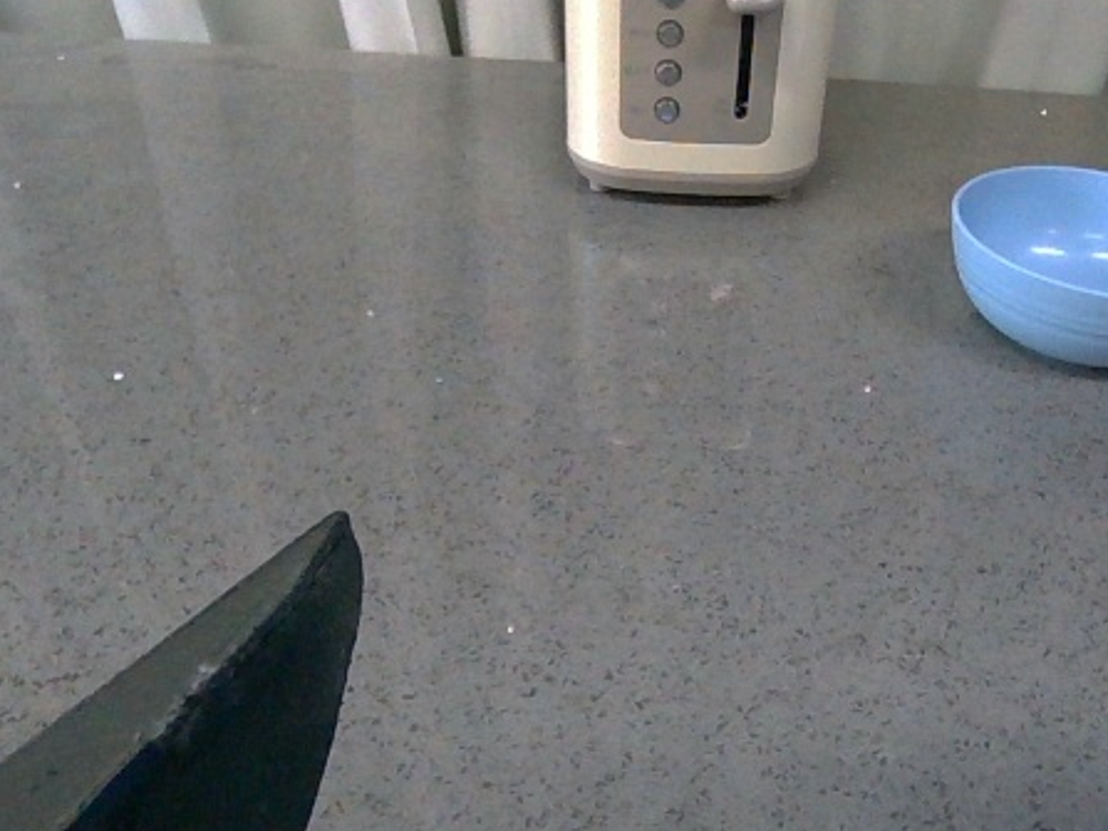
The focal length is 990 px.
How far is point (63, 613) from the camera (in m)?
0.314
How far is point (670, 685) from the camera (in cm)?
29.9
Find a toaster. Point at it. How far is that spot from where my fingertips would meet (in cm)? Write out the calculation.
Where the fingertips would meet: pixel (757, 551), depth ~ 10.2 cm
Toaster: pixel (702, 8), depth ~ 50.6 cm
Ahead = object depth - fingertip depth = 50.6 - 10.2 = 40.4 cm
Right of the fingertips ~ 0.7 cm
Down from the fingertips ~ -19.2 cm
Straight-line distance = sqrt(ahead**2 + right**2 + down**2) = sqrt(40.4**2 + 0.7**2 + (-19.2)**2) = 44.7 cm
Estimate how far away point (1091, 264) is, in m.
0.501
